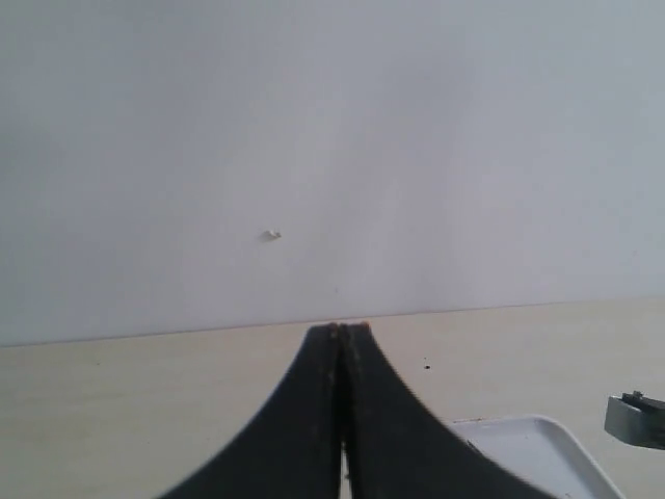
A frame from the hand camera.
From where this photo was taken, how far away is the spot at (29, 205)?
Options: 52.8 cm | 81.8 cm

52.8 cm

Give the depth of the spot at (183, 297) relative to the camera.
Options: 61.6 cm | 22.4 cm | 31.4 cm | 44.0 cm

61.6 cm

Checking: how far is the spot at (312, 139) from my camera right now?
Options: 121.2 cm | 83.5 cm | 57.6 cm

57.6 cm

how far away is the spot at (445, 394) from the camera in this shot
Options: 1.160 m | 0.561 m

0.561 m

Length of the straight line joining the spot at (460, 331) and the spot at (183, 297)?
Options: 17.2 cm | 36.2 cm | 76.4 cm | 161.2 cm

36.2 cm

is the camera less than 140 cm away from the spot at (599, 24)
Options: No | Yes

Yes

